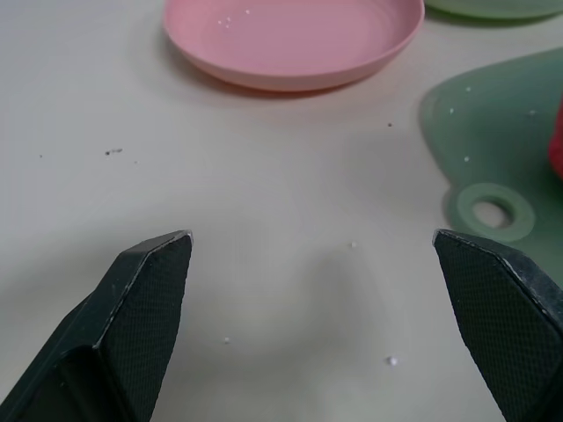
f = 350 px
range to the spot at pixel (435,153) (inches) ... 7.6
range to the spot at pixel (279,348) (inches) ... 5.0
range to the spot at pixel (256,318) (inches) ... 5.3
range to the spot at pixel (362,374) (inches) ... 4.8
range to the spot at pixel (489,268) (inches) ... 2.9
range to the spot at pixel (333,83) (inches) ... 8.7
